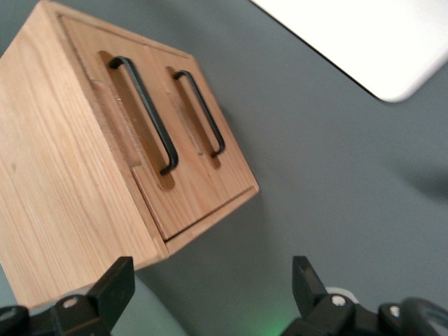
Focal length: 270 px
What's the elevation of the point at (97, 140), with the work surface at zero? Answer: approx. 0.342 m
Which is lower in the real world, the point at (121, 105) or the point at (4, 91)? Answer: the point at (121, 105)
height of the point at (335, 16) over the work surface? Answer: approx. 0.000 m
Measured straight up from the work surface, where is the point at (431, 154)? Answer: approx. 0.000 m
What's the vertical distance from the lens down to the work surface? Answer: approx. 0.549 m
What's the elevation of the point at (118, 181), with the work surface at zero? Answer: approx. 0.343 m
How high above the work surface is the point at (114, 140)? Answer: approx. 0.330 m
